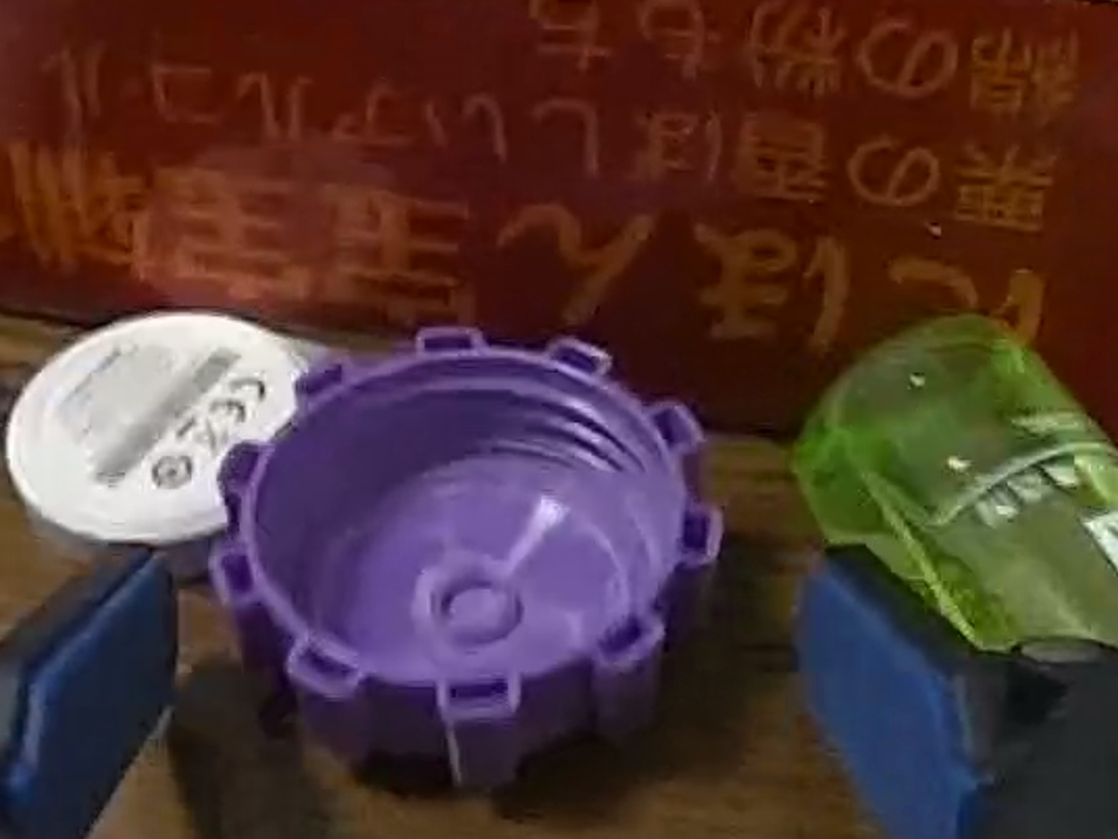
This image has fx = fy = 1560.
**Which way should the camera pan to push the white round lid out of the frame as quickly as possible: left or right?
Options: left | right**
right

**If motion from the purple cap @ (473,583)'s position to the white round lid's position continued one more equal step, would it end up to the right or left of the white round lid?
Options: right | left**
left

**If the purple cap @ (473,583) rolls and bumps the green bottle @ (1035,531), does the green bottle @ (1035,531) get pushed left or right as the camera sees it?
Options: left | right**
right

**If this photo were flipped upside down, would the white round lid appear below the purple cap @ (473,583)?
Options: yes | no**
yes

